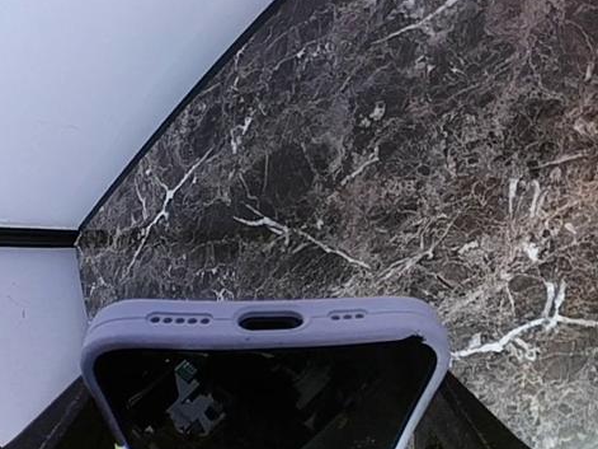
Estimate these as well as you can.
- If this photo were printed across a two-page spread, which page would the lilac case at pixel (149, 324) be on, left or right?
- Left
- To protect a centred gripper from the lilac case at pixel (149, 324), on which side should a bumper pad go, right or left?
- Left
